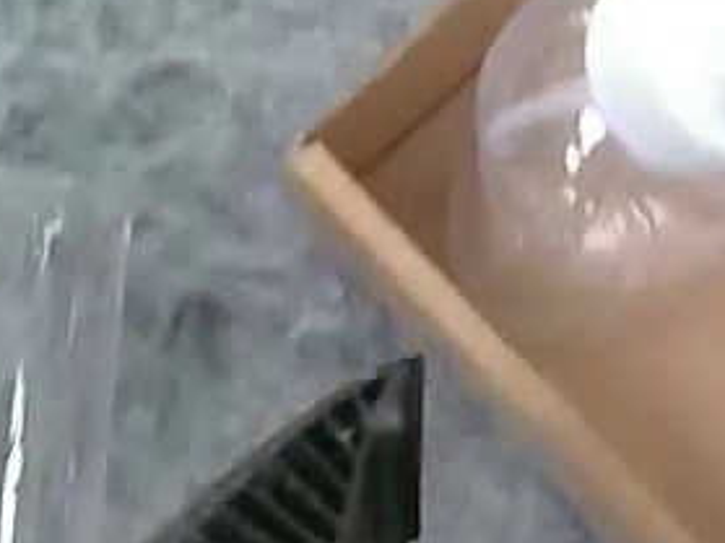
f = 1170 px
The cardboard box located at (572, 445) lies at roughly 17 centimetres from the camera.
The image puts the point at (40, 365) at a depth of 23 centimetres.
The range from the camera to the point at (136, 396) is 22 centimetres.
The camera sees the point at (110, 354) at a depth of 23 centimetres.
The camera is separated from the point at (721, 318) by 23 centimetres.
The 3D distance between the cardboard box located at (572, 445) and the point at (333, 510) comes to 6 centimetres.
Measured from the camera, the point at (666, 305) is 23 centimetres away.
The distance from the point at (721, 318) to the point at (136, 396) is 11 centimetres.
